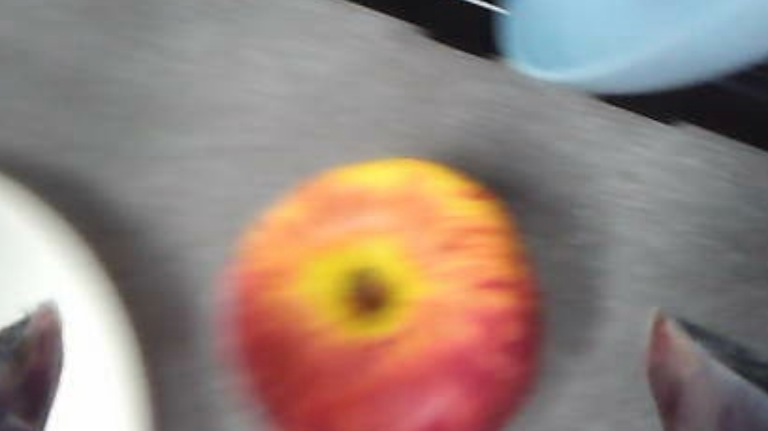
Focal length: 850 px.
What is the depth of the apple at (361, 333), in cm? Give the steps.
Real size: about 6.3 cm
Edges: (251, 389), (525, 252)
Apparent size = sqrt((525 - 251)^2 + (389 - 252)^2) = 306 px
Distance = focal length * real size / apparent size = 850 * 6.3 / 306 = 17.5 cm
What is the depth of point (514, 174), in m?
0.243
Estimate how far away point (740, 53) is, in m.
0.141
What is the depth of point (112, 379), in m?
0.210
